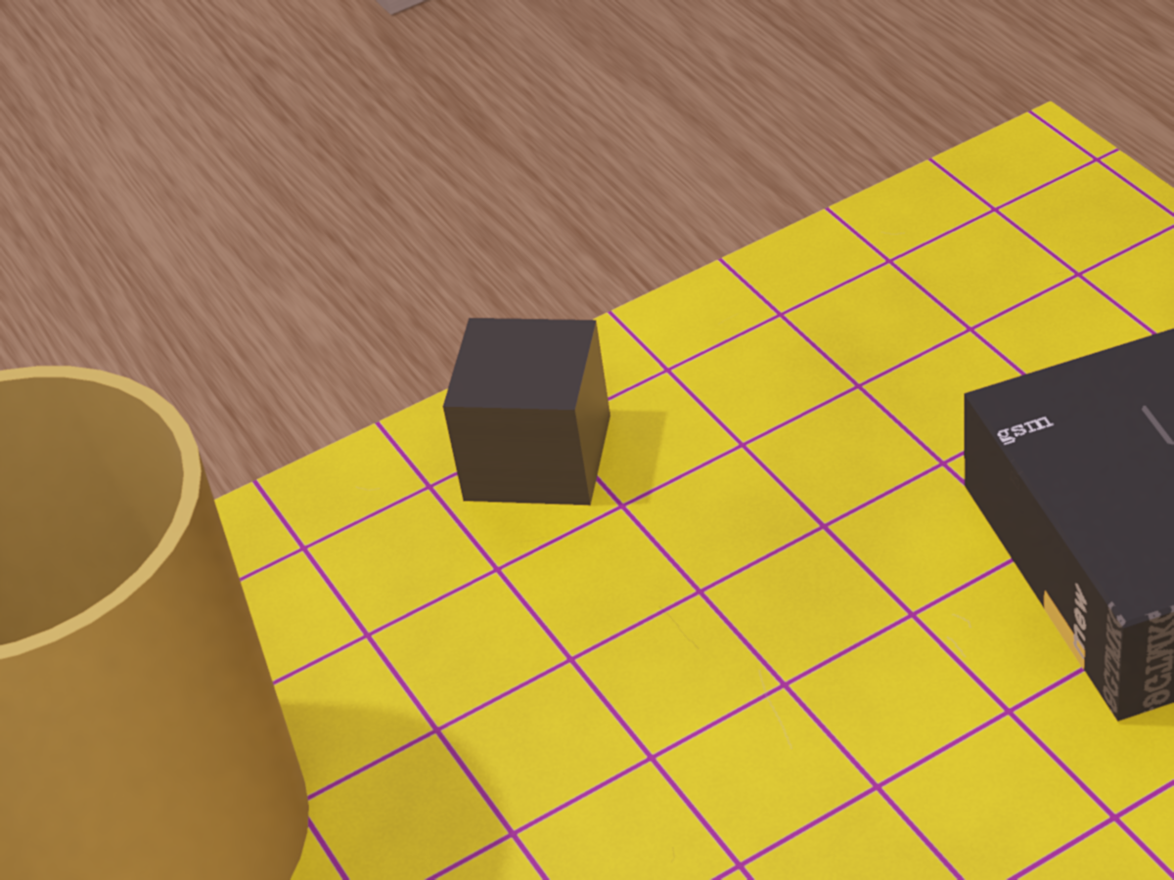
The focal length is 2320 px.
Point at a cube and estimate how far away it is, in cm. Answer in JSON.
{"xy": [527, 411], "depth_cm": 51.0}
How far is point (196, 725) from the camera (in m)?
0.416
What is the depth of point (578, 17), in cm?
193.9
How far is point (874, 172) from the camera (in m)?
1.740
